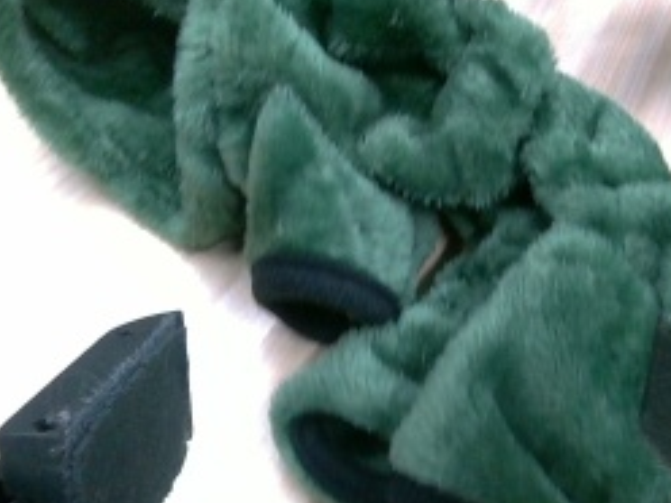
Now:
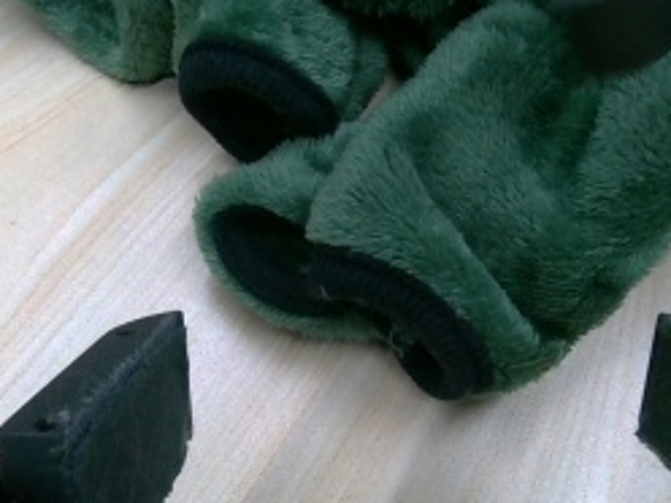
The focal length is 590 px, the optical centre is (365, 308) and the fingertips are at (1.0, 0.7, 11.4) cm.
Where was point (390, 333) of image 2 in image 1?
out of view
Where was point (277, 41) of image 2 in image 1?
[350, 251]
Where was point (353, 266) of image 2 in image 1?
[439, 500]
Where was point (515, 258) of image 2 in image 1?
[589, 484]
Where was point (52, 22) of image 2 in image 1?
[116, 192]
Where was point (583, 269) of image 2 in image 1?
[653, 495]
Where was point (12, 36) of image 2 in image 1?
[74, 197]
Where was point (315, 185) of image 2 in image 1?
[392, 398]
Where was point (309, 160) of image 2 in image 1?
[377, 355]
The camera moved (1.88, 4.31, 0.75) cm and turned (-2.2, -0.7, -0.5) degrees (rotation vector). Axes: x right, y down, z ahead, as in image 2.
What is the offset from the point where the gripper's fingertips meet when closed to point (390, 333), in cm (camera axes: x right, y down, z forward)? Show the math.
In image 1: out of view, so can't triangulate
Estimated depth ≈ 14.0 cm
Right of the camera = (x − centre x) × depth / focal length = (390 − 365) × 14.0 / 590 = 0.6 cm
Down from the camera = (y − centre y) × depth / focal length = (333 − 308) × 14.0 / 590 = 0.6 cm
From the fingertips = (right, down, depth) − fingertips = (0.6, 0.6, 14.0) − (1.0, 0.7, 11.4) = (-0.4, -0.1, 2.6) cm
Would the fingertips close on that exact spot? no
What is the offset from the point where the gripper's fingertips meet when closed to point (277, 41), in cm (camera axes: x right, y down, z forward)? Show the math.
In image 1: (350, 251)
Lens distortion: small
With the camera's turn undone = (350, 251) rotated by (2.2, 0.7, 0.5) degrees = (358, 228)
Parallax in y = 228 − 41 = 187 px
Pixels from centre = 228 − 308 = -80 px
Depth = (focal length × move down − pixels from centre × move ahead) / parallax = (590 × 4.31 − (-80) × 0.75) / 187 = (2542.9 − (-60)) / 187 = 2602.9 / 187 = 13.9 cm
Right of the camera = (x − centre x) × depth / focal length = (277 − 365) × 13.9 / 590 = -2.1 cm
Down from the camera = (y − centre y) × depth / focal length = (41 − 308) × 13.9 / 590 = -6.3 cm
From the fingertips = (right, down, depth) − fingertips = (-2.1, -6.3, 13.9) − (1.0, 0.7, 11.4) = (-3.1, -7.0, 2.5) cm
Would the fingertips close on that exact spot? no
